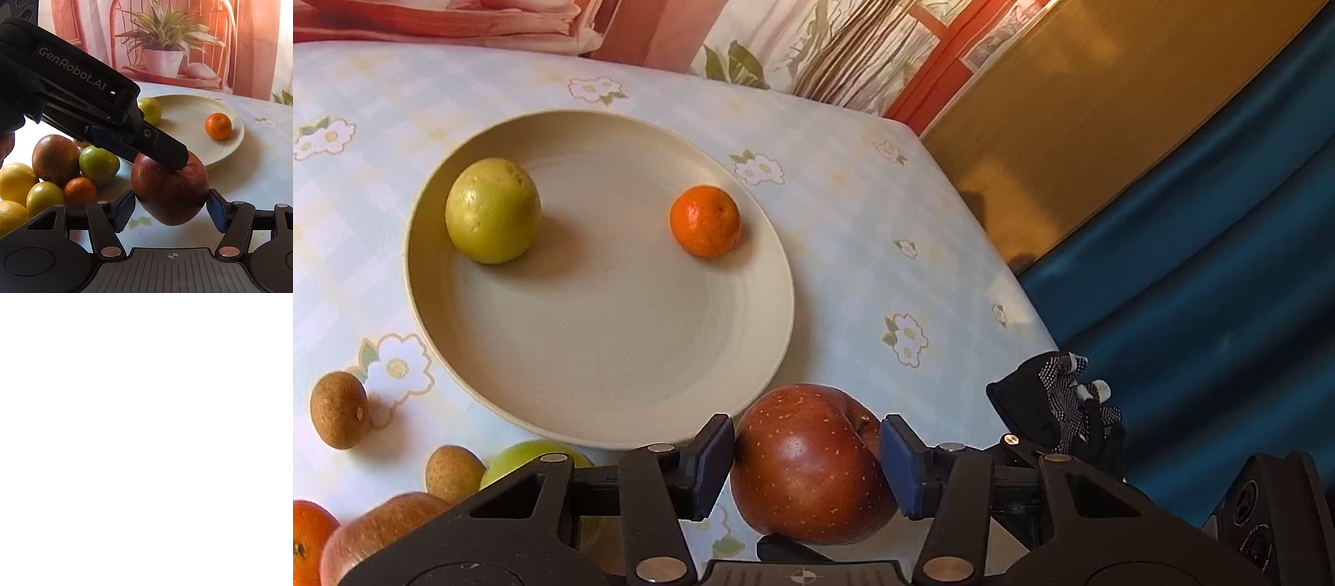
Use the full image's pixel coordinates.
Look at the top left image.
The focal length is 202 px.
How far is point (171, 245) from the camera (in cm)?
16.7
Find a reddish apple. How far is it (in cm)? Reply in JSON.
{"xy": [55, 159], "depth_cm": 19.4}
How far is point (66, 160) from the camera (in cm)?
20.2
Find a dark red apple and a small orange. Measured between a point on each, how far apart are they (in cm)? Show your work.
Dark red apple: pixel (171, 192), depth ≈ 11.7 cm
Small orange: pixel (218, 126), depth ≈ 26.7 cm
Offset in the image plane ≈ 8.3 cm
Depth offset = 26.7 − 11.7 = 15.0 cm
Distance = √(offset in the image plane² + depth offset²) = √(8.3² + 15.0²) = 17.1 cm
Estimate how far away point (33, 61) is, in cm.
6.0
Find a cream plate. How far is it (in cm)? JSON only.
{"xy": [233, 135], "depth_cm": 27.1}
